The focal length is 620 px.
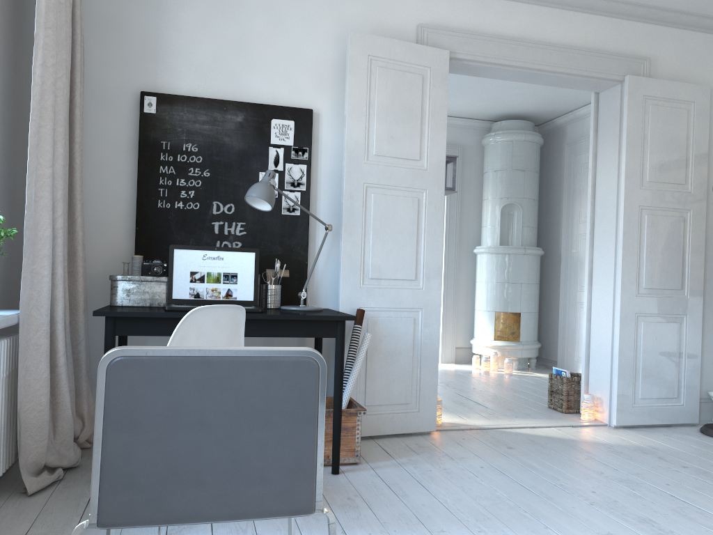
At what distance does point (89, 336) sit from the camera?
3.34 m

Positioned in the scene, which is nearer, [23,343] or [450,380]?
[23,343]

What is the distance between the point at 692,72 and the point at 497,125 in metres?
2.71

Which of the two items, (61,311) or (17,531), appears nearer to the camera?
(17,531)

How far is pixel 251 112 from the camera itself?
3491 millimetres

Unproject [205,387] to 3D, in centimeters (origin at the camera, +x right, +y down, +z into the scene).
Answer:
(-29, 21, 117)

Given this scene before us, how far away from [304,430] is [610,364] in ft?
11.4

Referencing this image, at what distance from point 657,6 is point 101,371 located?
4.36 m

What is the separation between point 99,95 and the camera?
11.0 ft

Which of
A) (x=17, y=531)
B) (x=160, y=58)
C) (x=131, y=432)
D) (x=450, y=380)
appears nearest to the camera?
(x=131, y=432)

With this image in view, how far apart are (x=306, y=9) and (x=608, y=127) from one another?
7.25 feet

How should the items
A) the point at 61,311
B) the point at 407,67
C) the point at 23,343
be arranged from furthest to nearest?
1. the point at 407,67
2. the point at 61,311
3. the point at 23,343

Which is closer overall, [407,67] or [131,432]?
[131,432]

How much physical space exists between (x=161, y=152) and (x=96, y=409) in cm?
249

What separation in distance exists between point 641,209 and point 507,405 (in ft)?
5.71

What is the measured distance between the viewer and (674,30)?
4.28 metres

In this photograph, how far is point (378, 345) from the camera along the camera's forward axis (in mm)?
3610

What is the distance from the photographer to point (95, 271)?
3341mm

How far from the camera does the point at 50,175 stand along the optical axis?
256cm

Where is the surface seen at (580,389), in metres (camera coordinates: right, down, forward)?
(1.66, 0.82, 4.57)

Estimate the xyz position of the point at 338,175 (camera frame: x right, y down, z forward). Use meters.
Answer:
(-0.11, -0.61, 3.68)

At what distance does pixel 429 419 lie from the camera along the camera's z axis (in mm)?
3754

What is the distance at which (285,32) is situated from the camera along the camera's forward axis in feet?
11.8
